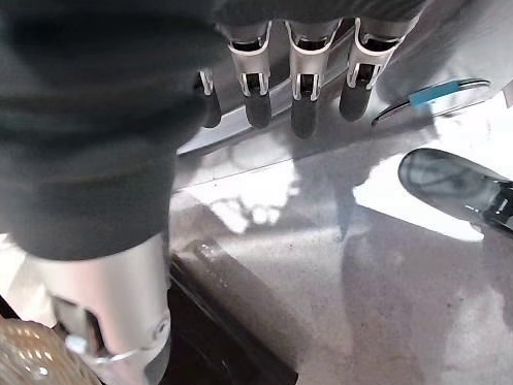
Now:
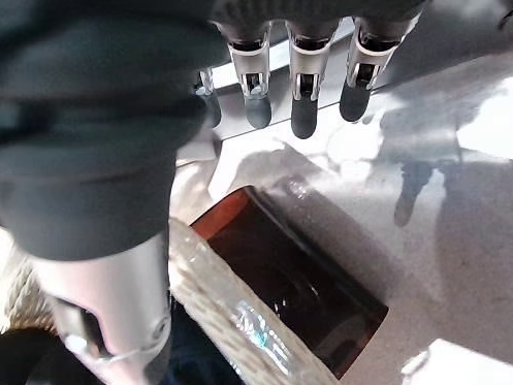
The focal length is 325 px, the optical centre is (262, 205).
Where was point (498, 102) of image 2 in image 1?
[378, 179]
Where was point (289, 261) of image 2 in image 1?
[199, 333]
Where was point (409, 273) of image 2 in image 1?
[317, 336]
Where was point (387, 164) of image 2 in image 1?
[293, 230]
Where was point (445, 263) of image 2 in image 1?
[347, 325]
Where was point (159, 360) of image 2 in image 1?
on the gripper
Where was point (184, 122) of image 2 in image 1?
on the gripper
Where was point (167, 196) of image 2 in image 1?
on the gripper
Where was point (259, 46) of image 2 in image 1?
on the gripper
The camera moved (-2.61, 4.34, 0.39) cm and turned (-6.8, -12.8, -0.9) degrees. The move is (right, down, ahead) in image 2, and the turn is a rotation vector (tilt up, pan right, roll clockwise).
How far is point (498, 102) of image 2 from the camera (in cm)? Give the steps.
Match in image 1: (378, 179)
Lens distortion: small
Corrected for the turn = (378, 179) rotated by (6.8, 12.8, 0.9) degrees = (473, 137)
Shift in y = 137 - 102 = 35 px
Pixels from centre = 137 - 205 = -68 px
Depth = (focal length * move down - pixels from centre * move ahead) / shift = (325 * 4.34 - (-68) * 0.39) / 35 = (1410.5 - (-26.52)) / 35 = 1437.02 / 35 = 41.1 cm
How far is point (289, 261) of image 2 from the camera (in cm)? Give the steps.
Match in image 1: (199, 333)
Lens distortion: small
Corrected for the turn = (199, 333) rotated by (6.8, 12.8, 0.9) degrees = (272, 288)
Shift in y = 288 - 261 = 27 px
Pixels from centre = 288 - 205 = 83 px
Depth = (focal length * move down - pixels from centre * move ahead) / shift = (325 * 4.34 - 83 * 0.39) / 27 = (1410.5 - 32.37) / 27 = 1378.13 / 27 = 51.0 cm
